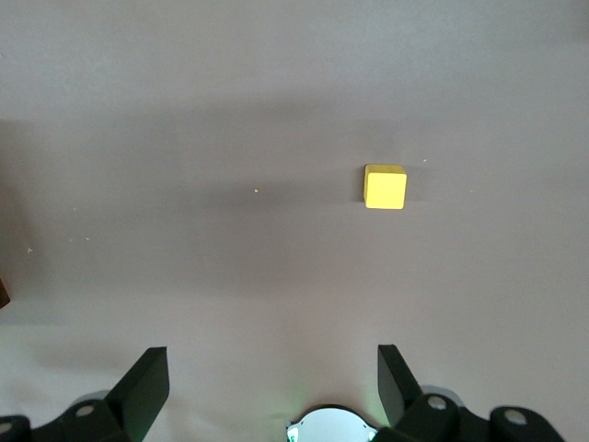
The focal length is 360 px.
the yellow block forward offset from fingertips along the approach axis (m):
0.31
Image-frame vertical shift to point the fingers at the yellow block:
up
